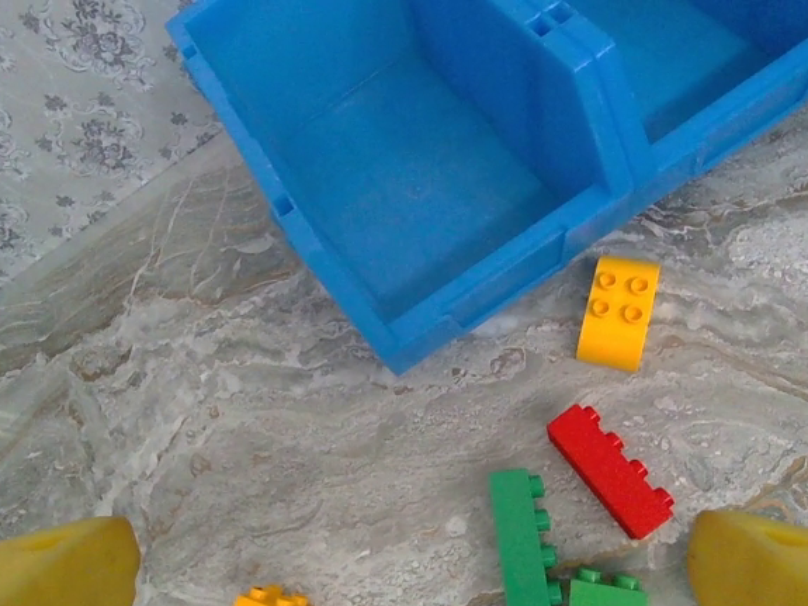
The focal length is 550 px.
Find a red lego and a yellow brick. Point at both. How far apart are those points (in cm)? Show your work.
Red lego: at (593, 450), depth ≈ 25.7 cm
Yellow brick: at (624, 287), depth ≈ 29.1 cm
Gap across the image ≈ 8.4 cm
Depth gap = 29.1 − 25.7 = 3.4 cm
Straight-line distance = √(gap across the image² + depth gap²) = √(8.4² + 3.4²) = 9.1 cm
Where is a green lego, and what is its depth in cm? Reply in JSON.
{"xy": [530, 596], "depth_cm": 24.4}
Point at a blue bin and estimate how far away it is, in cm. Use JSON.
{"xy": [440, 148], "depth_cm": 37.4}
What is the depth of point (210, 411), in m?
0.359
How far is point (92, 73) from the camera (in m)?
0.386
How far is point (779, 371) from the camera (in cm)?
27.4
